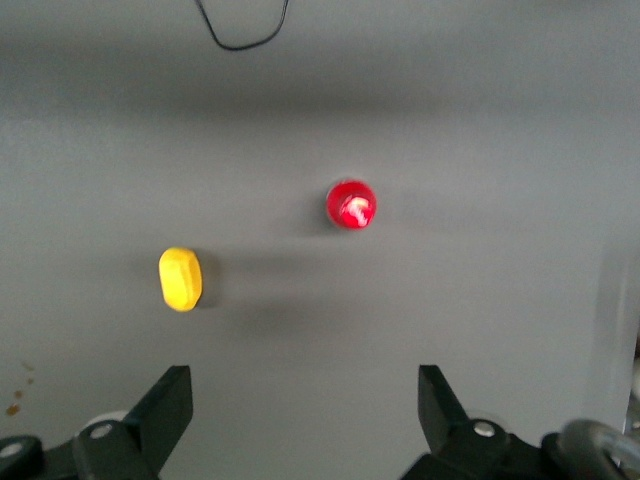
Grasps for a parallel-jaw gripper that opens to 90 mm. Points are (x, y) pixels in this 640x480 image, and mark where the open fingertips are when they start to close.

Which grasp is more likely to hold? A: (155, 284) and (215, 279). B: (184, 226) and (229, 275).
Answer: A

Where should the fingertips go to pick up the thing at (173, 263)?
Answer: [[158, 255], [206, 301]]

